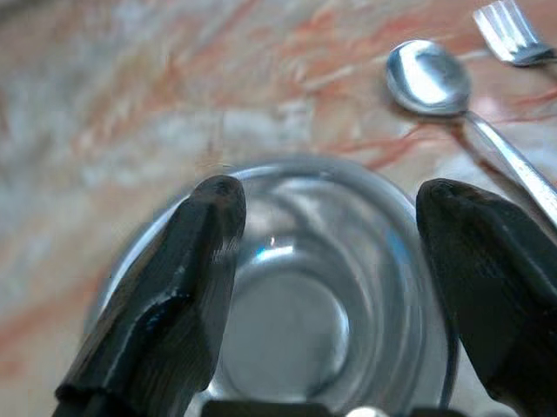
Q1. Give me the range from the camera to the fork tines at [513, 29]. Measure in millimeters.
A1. Roughly 211 mm.

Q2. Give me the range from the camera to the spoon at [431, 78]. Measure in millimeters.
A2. Roughly 194 mm.

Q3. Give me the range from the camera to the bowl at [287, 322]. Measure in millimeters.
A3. Roughly 150 mm.

